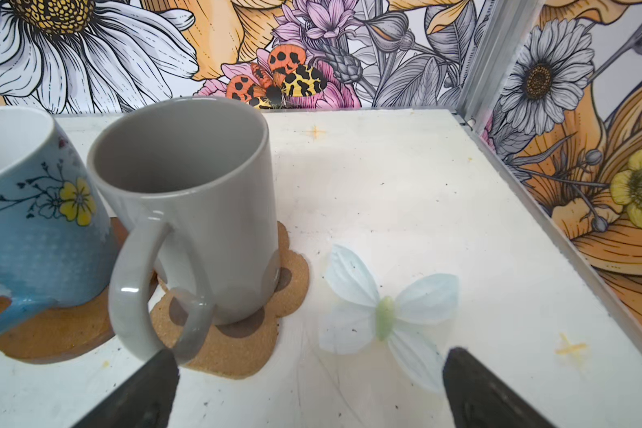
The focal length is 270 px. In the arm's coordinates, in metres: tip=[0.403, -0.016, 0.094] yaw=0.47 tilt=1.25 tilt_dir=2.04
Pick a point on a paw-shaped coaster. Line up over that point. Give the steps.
Paw-shaped coaster: pixel (248, 342)
Where the gripper would land: (308, 418)
Gap right in the image: about -0.039 m
Gap up in the image: about 0.038 m
Image right, in the arm's axes = (cos(yaw), sin(yaw)) = (cos(0.47), sin(0.47)) = (0.892, 0.453)
Image up, in the arm's axes = (-sin(yaw), cos(yaw)) = (-0.453, 0.892)
Move = gap right * image right + gap up * image up = -0.039 * (0.892, 0.453) + 0.038 * (-0.453, 0.892) = (-0.052, 0.016) m
Goal = tip + move = (0.403, -0.016) + (-0.052, 0.016) = (0.351, 0.000) m
Length of the move = sqrt((-0.052)^2 + 0.016^2) = 0.054 m
Lined up before moving (within 0.02 m)? 0.054 >= 0.02, so no
